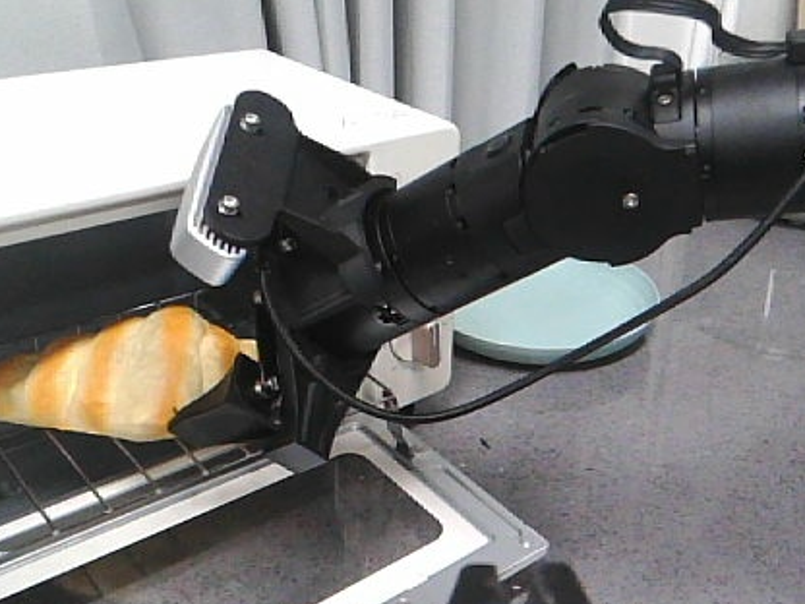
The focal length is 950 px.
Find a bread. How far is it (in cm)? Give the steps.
Position in the image: (120, 380)
Endpoints: (100, 331), (135, 440)
Apparent span = √((135 - 100)² + (440 - 331)²) = 114 px
Physical span ≈ 5.7 cm
Depth = focal length · physical span / apparent span = 950 · 5.7 / 114 = 47.5 cm
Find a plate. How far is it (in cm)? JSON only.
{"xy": [564, 304], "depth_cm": 77.4}
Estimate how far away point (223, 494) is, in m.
0.493
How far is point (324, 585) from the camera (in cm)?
49.2
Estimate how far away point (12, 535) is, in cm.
45.1
